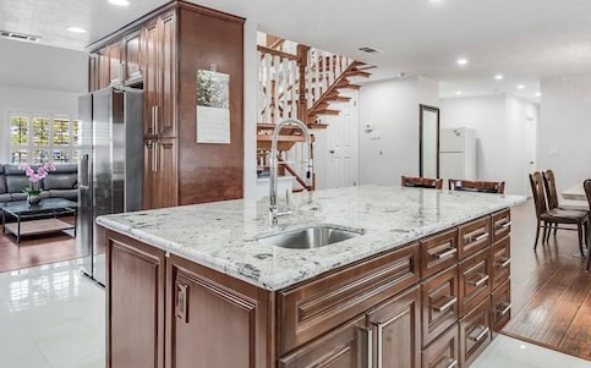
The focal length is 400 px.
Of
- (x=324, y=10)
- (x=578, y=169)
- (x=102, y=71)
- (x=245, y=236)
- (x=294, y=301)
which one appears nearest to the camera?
(x=294, y=301)

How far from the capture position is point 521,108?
9.67 m

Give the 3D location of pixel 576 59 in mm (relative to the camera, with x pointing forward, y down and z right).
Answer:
(5237, -1731, 3902)

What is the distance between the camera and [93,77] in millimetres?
5372

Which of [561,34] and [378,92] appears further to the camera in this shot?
[378,92]

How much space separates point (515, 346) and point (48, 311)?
345 cm

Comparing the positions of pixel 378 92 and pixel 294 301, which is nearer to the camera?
pixel 294 301

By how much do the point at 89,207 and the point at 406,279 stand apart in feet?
12.1

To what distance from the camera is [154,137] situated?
390 cm

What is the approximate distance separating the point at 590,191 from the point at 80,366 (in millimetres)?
4595

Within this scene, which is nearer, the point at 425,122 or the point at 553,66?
the point at 553,66

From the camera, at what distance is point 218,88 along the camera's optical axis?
12.6 feet

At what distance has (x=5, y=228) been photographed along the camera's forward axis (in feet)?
21.1

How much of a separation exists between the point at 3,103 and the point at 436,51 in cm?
822

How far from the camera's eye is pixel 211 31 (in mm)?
3796

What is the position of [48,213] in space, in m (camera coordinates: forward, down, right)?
(6.13, 0.43, -3.55)

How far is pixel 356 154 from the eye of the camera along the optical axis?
24.9 feet

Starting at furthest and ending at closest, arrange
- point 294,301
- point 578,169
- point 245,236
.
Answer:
point 578,169
point 245,236
point 294,301

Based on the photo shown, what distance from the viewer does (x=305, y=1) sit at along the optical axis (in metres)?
3.52

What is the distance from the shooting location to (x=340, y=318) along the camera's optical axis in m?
1.26

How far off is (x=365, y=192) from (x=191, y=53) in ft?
6.59

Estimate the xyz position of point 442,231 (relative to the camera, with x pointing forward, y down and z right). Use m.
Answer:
(1.80, 0.22, 0.68)

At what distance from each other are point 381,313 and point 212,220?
2.93 ft
